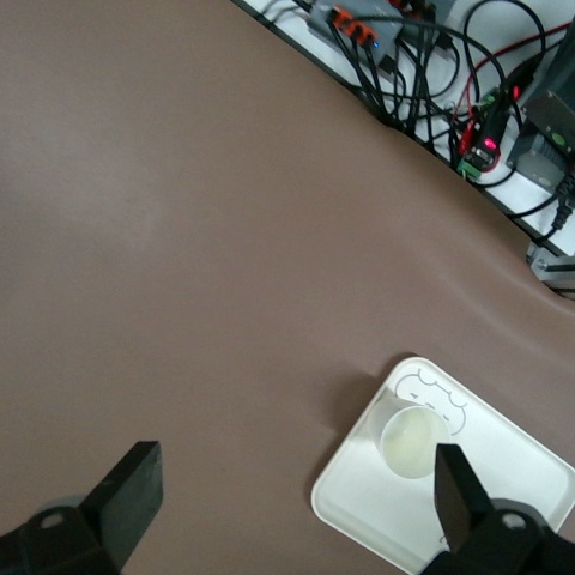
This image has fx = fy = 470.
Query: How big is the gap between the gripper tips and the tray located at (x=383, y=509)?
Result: 17.2 inches
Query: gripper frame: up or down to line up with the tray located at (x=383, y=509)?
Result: down
